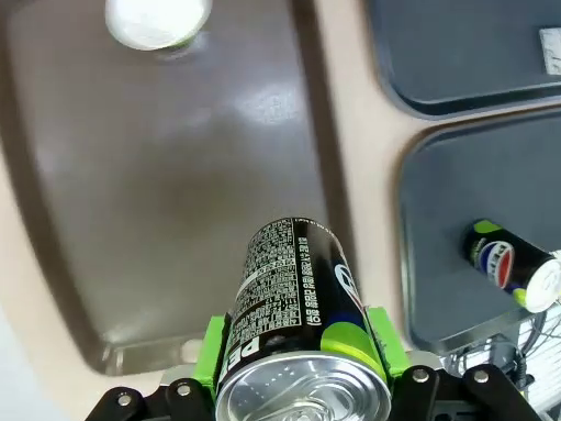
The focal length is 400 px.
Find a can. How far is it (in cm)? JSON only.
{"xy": [304, 396], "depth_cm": 10.0}
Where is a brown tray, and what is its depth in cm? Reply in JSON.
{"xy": [150, 159], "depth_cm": 32.6}
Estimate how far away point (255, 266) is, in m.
0.16
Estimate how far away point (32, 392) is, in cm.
39.3
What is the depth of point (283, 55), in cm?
31.5
